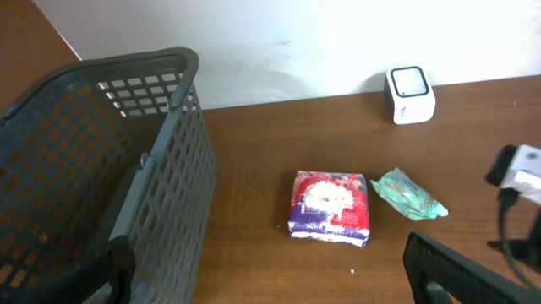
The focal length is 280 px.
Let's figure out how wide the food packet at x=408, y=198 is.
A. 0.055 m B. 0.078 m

A

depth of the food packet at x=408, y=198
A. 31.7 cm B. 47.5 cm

B

